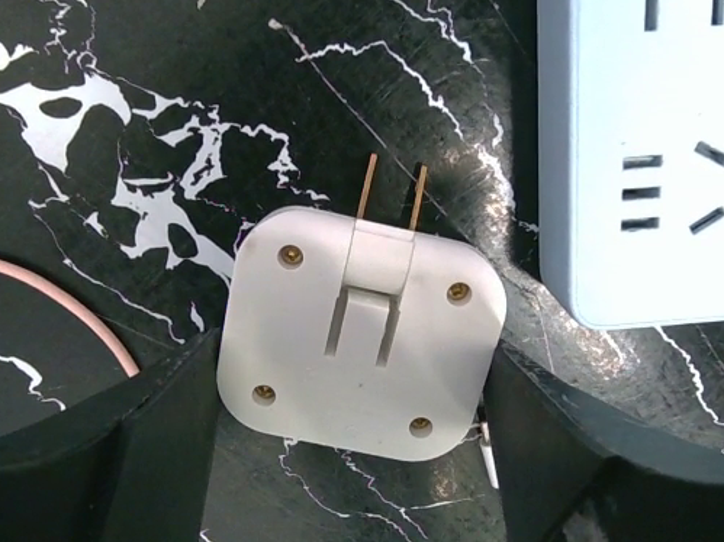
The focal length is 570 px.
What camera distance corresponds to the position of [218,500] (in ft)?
0.543

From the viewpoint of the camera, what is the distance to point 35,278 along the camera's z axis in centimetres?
14.7

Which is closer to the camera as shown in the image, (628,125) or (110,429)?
(110,429)

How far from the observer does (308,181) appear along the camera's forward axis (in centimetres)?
14.2

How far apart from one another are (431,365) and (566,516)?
4.9 cm

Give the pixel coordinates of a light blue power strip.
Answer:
(669, 112)

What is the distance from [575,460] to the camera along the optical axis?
90mm

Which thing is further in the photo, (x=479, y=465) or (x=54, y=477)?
(x=479, y=465)

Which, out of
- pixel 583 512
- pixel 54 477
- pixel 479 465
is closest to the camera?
pixel 54 477

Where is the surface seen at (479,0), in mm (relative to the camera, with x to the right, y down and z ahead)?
(27, -63, 131)

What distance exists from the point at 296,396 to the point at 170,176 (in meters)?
0.063

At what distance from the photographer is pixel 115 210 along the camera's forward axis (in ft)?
0.473

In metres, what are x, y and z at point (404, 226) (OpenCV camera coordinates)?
(0.011, -0.011, 0.145)

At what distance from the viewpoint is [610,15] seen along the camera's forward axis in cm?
10.6

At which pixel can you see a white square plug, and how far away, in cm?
(362, 335), 13.4 cm

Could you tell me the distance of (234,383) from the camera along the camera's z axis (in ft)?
0.455

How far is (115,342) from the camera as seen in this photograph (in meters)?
0.152

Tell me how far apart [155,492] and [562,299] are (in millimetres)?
91

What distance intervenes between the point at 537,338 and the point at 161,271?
0.333ft
